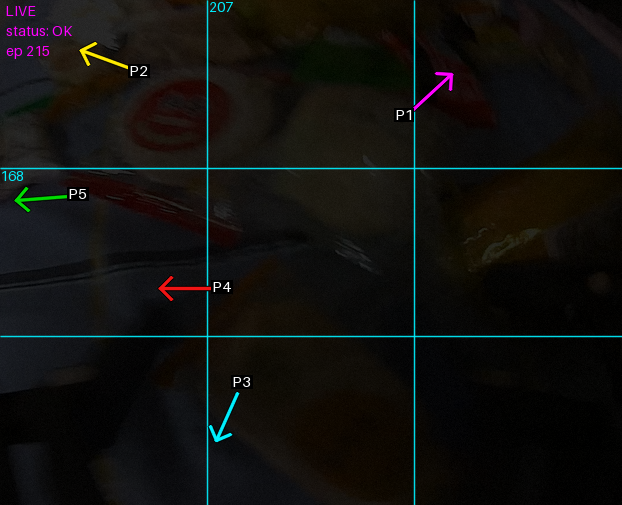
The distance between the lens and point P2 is 15.8 cm.
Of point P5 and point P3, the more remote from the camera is point P5.
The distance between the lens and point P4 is 12.0 cm.
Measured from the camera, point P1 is 17.5 cm away.
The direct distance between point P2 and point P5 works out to 10.2 cm.
